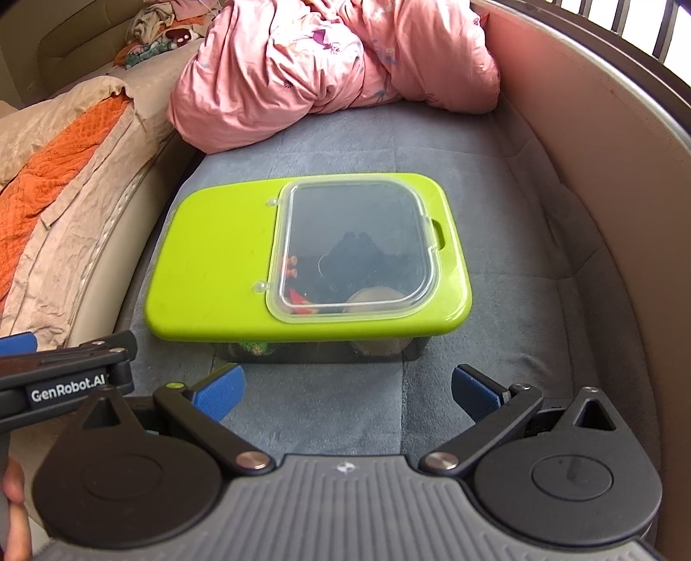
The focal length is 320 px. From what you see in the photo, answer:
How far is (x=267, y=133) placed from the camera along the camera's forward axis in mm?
695

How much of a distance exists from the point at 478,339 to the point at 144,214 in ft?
3.463

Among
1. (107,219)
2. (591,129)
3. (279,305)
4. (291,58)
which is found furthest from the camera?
(107,219)

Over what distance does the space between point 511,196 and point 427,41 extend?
1.355ft

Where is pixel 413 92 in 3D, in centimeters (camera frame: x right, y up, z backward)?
(17.2, 54.9, -73.7)

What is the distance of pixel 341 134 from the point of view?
734 millimetres

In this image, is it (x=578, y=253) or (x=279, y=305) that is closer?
(x=279, y=305)

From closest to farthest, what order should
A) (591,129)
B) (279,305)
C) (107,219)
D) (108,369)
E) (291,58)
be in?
(108,369) < (279,305) < (591,129) < (291,58) < (107,219)

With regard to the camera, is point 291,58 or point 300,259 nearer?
point 300,259

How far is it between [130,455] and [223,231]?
0.368 meters

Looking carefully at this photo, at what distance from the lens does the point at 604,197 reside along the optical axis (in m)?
0.412

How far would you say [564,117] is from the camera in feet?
1.585

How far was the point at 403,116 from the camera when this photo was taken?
0.756 meters

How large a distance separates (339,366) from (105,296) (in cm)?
76.2

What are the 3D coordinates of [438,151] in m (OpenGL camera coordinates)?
(0.204, 0.332, -0.671)

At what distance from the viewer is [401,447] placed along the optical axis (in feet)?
1.256

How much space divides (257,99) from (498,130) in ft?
1.996

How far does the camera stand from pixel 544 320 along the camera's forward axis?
43.8 cm

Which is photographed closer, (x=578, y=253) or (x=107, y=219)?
(x=578, y=253)

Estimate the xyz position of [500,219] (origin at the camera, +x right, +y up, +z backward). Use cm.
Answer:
(28.6, 14.6, -55.3)

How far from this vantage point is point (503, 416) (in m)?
0.073

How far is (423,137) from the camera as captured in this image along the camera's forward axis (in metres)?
0.703

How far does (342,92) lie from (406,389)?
0.693m
